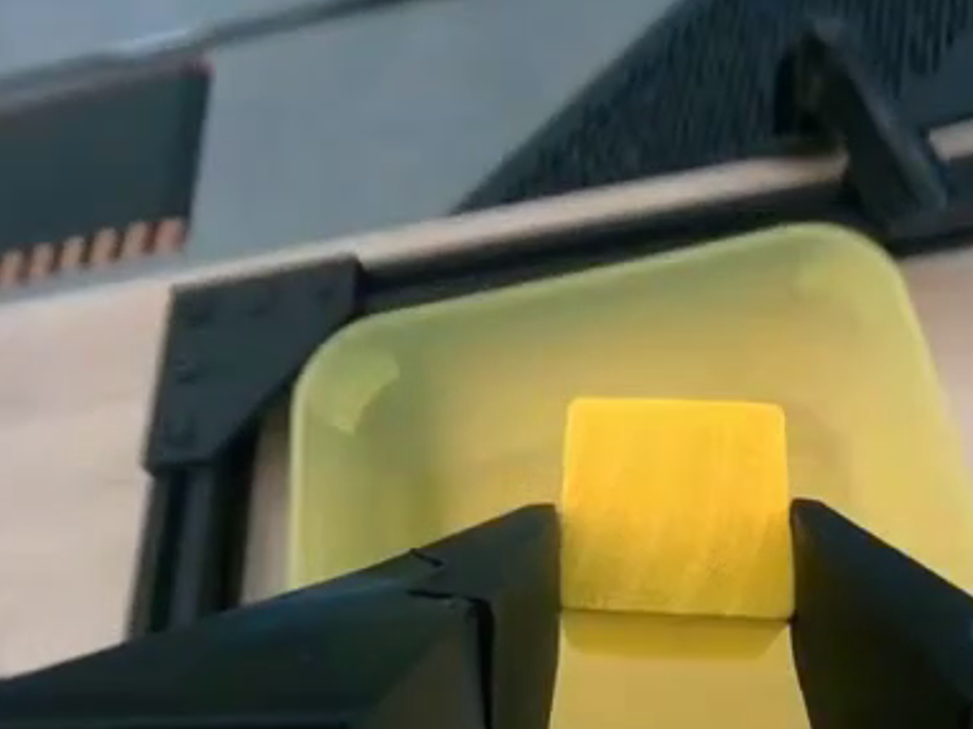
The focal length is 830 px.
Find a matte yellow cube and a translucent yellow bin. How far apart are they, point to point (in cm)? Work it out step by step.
Matte yellow cube: at (676, 508), depth ≈ 10.6 cm
Translucent yellow bin: at (406, 383), depth ≈ 19.6 cm
Offset across the image ≈ 5.8 cm
Depth offset = 19.6 − 10.6 = 9.0 cm
Straight-line distance = √(offset across the image² + depth offset²) = √(5.8² + 9.0²) = 10.7 cm
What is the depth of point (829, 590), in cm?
8.5
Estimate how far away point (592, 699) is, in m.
0.20
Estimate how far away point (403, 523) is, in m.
0.21
